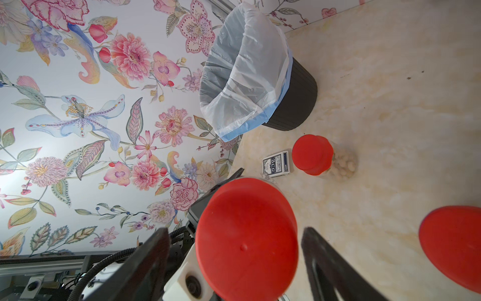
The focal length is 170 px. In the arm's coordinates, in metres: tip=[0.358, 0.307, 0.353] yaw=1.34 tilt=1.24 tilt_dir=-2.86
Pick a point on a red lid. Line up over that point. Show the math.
Red lid: at (246, 234)
Spot straight below the gripper: (237, 240)
Gap right in the image ≈ 0.004 m
Gap up in the image ≈ 0.002 m
Image right, in the arm's axes = (cos(yaw), sin(yaw)) = (cos(1.34), sin(1.34)) = (0.229, 0.973)
Image up, in the arm's axes = (-sin(yaw), cos(yaw)) = (-0.973, 0.229)
Move = gap right × image right + gap up × image up = 0.004 × (0.229, 0.973) + 0.002 × (-0.973, 0.229) = (-0.001, 0.004) m
Goal = tip + move = (0.358, 0.307) + (-0.001, 0.004) = (0.357, 0.311) m
Length of the move = √((-0.001)² + 0.004²) = 0.004 m
Lined up already (within 0.02 m)? 0.004 < 0.02, so yes
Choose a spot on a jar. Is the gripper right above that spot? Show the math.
Jar: at (324, 160)
Spot straight below the gripper: (237, 240)
Gap right in the image ≈ -0.045 m (as if seen from straight overhead; perspective puts the point's pixel right of the landing spot)
Gap up in the image ≈ 0.118 m
Image right, in the arm's axes = (cos(yaw), sin(yaw)) = (cos(1.34), sin(1.34)) = (0.229, 0.973)
Image up, in the arm's axes = (-sin(yaw), cos(yaw)) = (-0.973, 0.229)
Move = gap right × image right + gap up × image up = -0.045 × (0.229, 0.973) + 0.118 × (-0.973, 0.229) = (-0.125, -0.017) m
Goal = tip + move = (0.358, 0.307) + (-0.125, -0.017) = (0.233, 0.290) m
Length of the move = √((-0.125)² + (-0.017)²) = 0.126 m
Lined up (within 0.02 m)? 0.126 ≥ 0.02, so no
